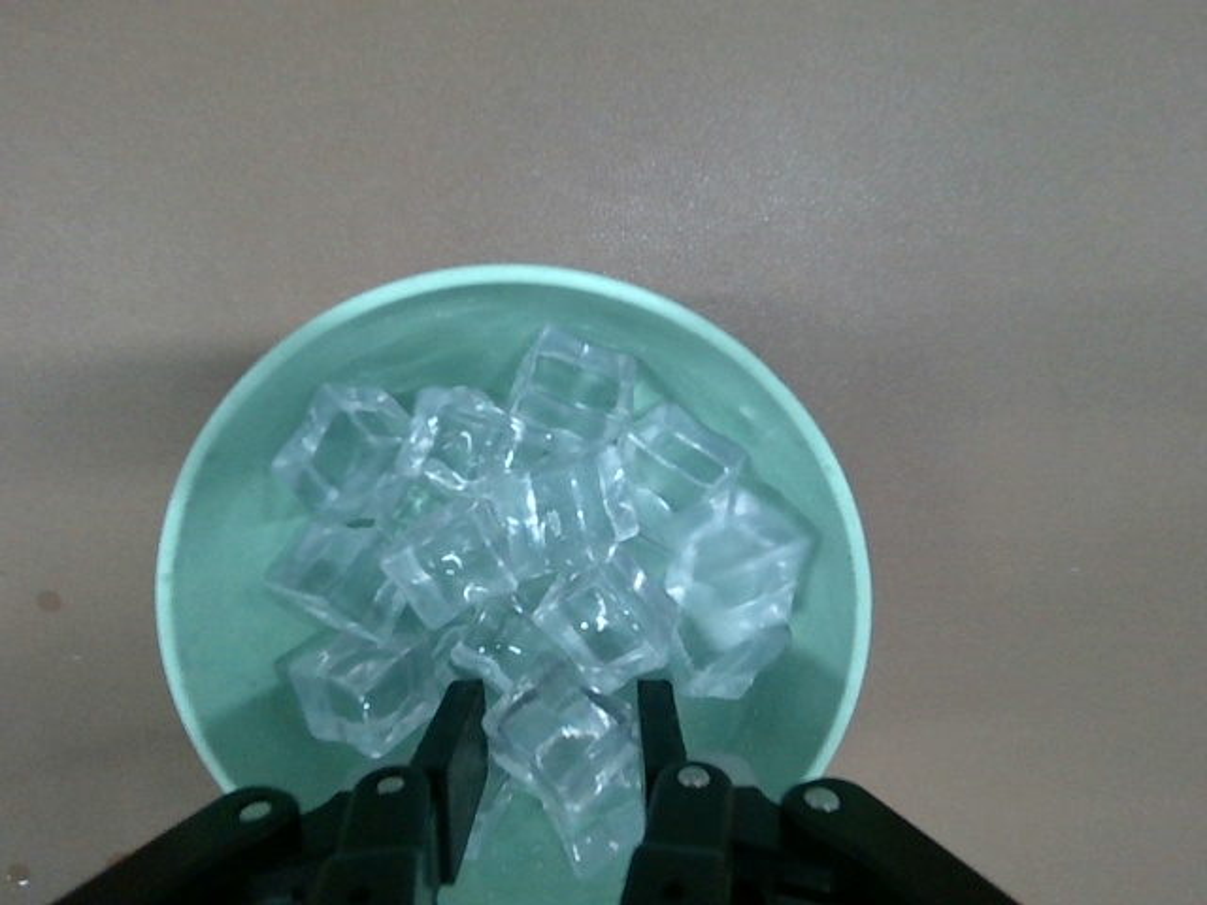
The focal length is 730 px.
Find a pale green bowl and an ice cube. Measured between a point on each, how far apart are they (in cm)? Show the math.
Pale green bowl: pixel (449, 329), depth ≈ 14.4 cm
Ice cube: pixel (572, 391), depth ≈ 15.6 cm
Gap in the image plane ≈ 2.6 cm
Depth gap = 15.6 - 14.4 = 1.2 cm
Straight-line distance = √(gap in the image plane² + depth gap²) = √(2.6² + 1.2²) = 2.9 cm
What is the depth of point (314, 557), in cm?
15.8
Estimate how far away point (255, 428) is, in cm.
13.7
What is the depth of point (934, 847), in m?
0.098
